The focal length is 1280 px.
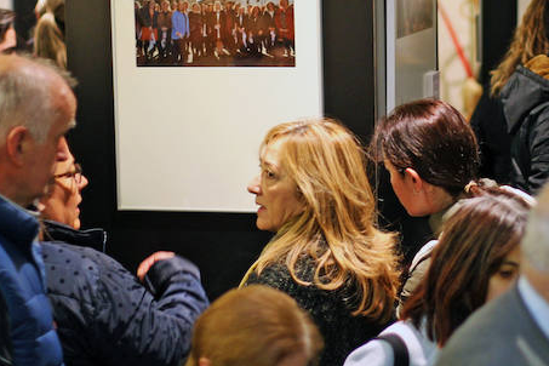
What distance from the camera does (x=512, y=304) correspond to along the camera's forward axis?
1659 mm

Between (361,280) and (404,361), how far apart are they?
57 centimetres

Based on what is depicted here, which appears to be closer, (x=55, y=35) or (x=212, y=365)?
(x=212, y=365)

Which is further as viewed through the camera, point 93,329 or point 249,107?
point 249,107

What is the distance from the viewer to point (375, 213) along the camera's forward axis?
3330 millimetres

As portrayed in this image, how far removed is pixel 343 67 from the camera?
4.16m

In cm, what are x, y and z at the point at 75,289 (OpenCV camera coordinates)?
(-41, 22, 270)

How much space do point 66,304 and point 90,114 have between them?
6.08 feet

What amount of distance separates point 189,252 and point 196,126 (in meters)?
0.43

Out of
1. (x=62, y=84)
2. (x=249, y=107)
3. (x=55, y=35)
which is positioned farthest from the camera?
(x=55, y=35)

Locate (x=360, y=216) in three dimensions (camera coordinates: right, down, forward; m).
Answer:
(0.21, 0.08, 3.18)

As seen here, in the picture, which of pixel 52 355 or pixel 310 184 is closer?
pixel 52 355

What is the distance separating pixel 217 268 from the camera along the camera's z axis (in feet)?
14.3

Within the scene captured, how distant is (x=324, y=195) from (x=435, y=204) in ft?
1.12

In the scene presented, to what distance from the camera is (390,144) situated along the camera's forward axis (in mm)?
3332

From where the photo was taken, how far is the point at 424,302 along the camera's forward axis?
95.6 inches

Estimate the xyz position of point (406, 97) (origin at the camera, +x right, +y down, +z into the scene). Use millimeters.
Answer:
(481, -311, 4622)

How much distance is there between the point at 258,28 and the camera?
4167mm

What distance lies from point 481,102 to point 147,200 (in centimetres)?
151

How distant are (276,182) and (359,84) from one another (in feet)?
3.40

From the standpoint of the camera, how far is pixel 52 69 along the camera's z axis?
259 cm

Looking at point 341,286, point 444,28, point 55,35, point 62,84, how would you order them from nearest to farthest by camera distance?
point 62,84, point 341,286, point 55,35, point 444,28

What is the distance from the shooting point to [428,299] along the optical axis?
241cm
